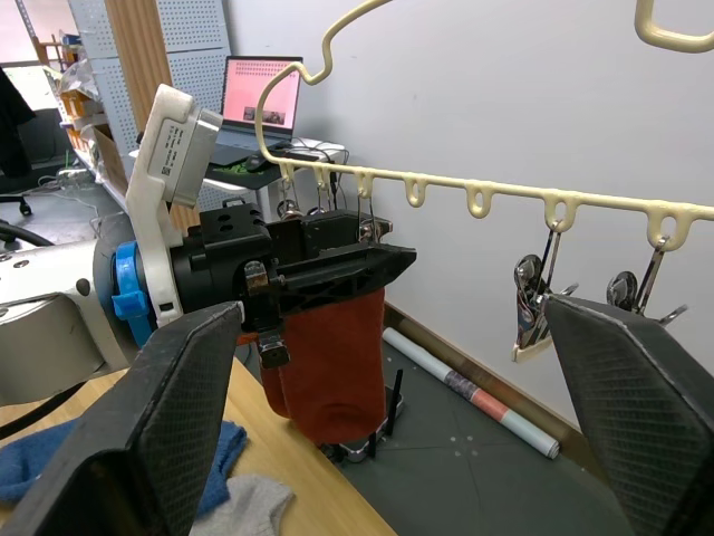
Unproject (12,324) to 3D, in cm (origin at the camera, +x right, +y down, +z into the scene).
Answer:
(-12.5, 2.1, 15.6)

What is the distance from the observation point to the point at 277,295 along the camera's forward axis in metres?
0.184

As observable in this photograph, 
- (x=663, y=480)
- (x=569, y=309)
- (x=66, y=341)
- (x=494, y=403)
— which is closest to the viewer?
(x=663, y=480)

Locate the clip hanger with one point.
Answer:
[481,190]

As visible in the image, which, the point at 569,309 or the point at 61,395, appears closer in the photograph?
the point at 569,309

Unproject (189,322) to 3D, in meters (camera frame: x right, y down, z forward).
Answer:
(-0.033, 0.011, 0.085)

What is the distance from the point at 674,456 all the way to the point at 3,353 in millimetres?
202

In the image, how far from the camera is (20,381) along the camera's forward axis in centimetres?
16.7

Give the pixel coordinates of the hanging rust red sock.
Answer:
(330, 362)

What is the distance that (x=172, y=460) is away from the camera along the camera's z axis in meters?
0.066

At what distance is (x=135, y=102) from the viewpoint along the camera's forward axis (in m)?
0.438

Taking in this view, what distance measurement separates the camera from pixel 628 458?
0.073 meters

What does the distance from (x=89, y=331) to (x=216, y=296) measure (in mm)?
54

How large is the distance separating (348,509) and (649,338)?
33.4 centimetres

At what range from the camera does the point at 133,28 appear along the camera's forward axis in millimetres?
411

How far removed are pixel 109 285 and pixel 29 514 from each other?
147 millimetres

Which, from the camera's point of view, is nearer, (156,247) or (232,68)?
(156,247)

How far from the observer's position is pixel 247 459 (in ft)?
1.240

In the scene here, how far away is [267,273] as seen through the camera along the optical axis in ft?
0.599
